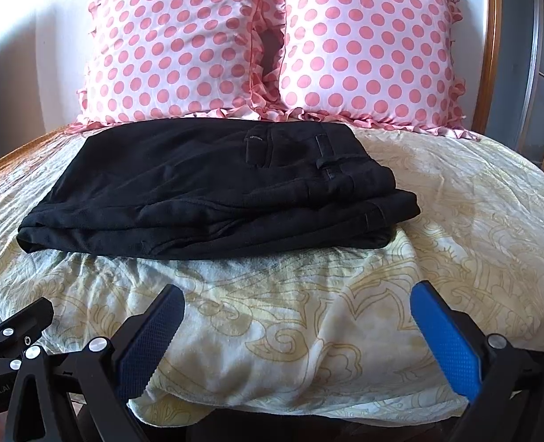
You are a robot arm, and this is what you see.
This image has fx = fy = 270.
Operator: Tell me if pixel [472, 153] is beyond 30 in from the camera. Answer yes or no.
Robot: no
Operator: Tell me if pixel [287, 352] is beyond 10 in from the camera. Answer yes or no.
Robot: no
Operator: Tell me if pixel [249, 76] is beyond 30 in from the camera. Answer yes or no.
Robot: no
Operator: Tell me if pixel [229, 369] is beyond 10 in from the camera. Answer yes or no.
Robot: no
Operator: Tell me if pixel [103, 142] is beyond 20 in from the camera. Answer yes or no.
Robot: no
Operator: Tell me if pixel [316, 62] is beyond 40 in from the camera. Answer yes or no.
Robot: no
